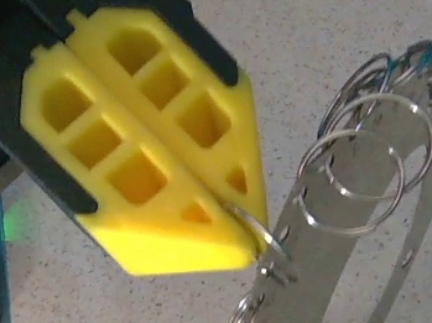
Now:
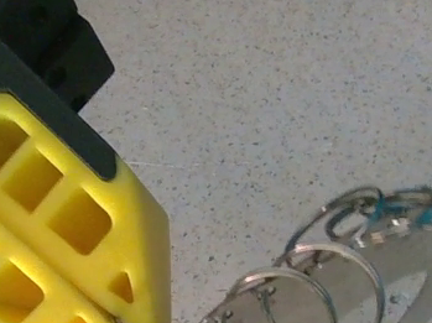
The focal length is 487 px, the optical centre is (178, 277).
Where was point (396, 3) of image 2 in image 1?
out of view
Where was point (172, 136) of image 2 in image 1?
hidden
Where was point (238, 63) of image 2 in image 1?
[287, 81]
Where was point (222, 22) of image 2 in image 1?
[271, 43]
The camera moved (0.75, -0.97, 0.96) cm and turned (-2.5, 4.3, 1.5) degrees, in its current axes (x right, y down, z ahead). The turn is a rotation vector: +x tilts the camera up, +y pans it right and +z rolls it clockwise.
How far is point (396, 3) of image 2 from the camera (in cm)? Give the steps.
Match in image 1: out of view, so can't triangulate
Estimated depth ≈ 37.8 cm
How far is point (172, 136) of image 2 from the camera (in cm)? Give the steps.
Match in image 1: hidden, so can't triangulate
Estimated depth ≈ 38.0 cm
